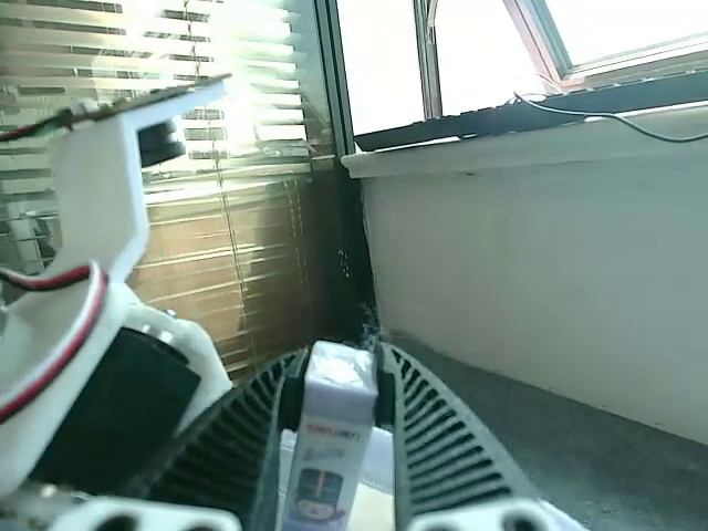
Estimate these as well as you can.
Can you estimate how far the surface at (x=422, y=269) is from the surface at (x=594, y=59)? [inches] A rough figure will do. 21 in
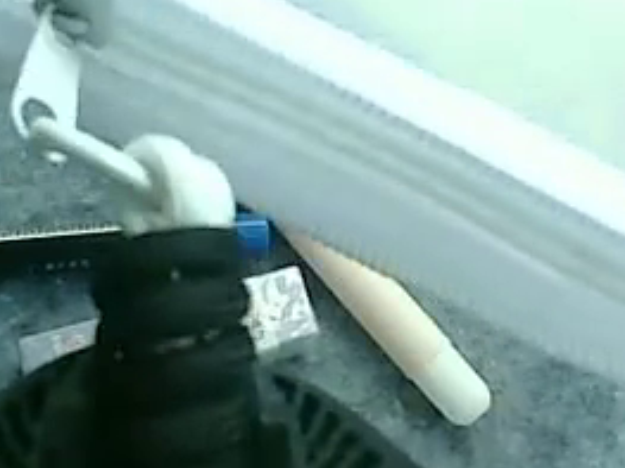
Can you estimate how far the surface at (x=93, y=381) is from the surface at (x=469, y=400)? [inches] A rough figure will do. 5 in
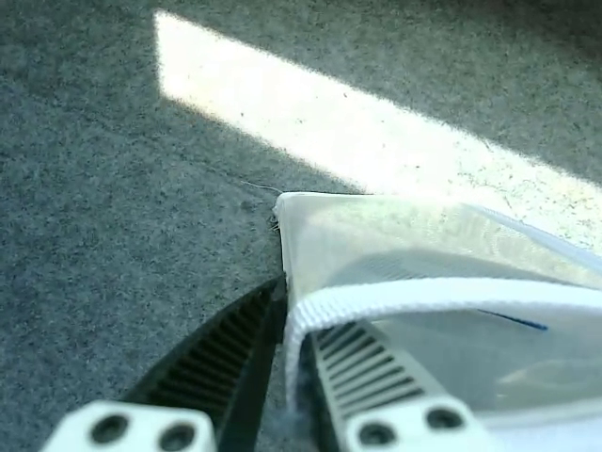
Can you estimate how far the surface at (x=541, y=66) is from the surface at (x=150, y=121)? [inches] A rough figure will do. 11 in
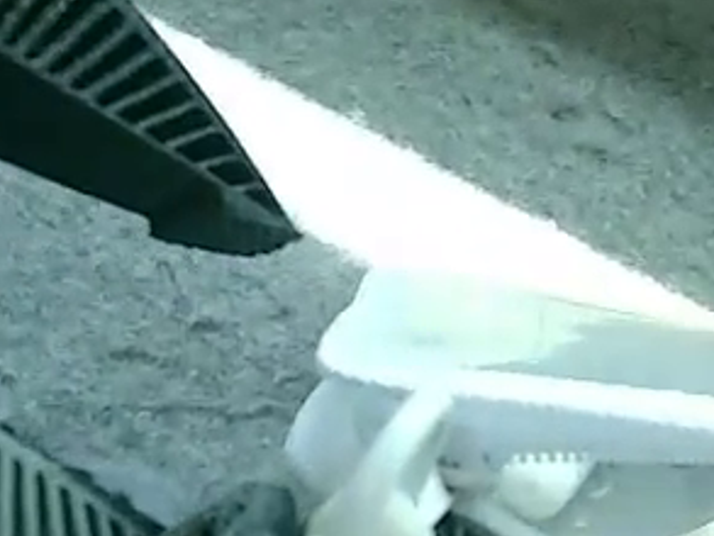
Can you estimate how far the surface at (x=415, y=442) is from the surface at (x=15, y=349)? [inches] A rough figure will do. 8 in
